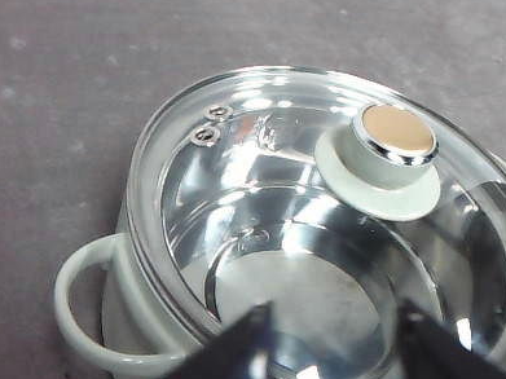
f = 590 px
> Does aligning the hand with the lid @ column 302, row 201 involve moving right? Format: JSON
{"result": false}
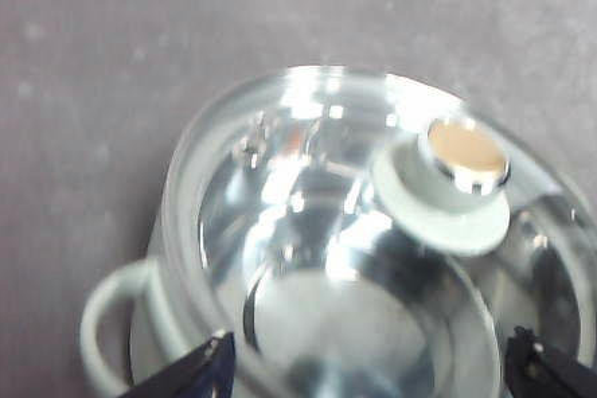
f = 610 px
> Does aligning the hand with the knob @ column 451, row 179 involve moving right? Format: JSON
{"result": true}
